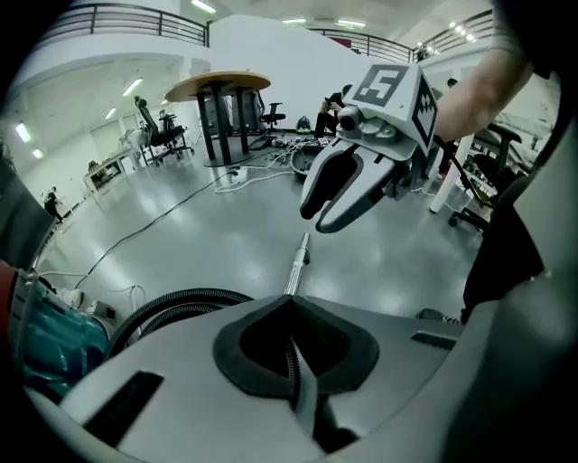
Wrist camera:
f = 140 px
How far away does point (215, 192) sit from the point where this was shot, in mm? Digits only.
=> 783
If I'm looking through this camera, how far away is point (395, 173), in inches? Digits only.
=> 4.1
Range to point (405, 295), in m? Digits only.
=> 0.354
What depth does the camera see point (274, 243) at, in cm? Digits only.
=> 51.0
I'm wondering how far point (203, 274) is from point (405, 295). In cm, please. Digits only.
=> 68.8
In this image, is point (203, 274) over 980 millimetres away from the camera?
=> No
